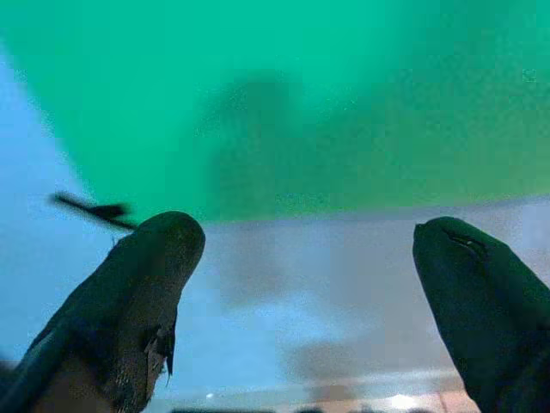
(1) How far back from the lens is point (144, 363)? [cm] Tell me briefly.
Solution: Roughly 7.1 centimetres from the viewpoint.
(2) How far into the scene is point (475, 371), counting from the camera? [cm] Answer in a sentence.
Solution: It's roughly 7.3 centimetres from the lens.
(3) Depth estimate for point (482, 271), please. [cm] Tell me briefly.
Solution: Somewhere near 7.3 centimetres.
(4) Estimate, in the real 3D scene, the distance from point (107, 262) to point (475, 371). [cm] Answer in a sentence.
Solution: I'd say 8.1 centimetres.
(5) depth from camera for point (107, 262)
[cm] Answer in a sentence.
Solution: The camera is 7.4 centimetres from point (107, 262).
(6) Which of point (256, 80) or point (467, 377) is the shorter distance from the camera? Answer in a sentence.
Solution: It looks like point (467, 377) is nearer.
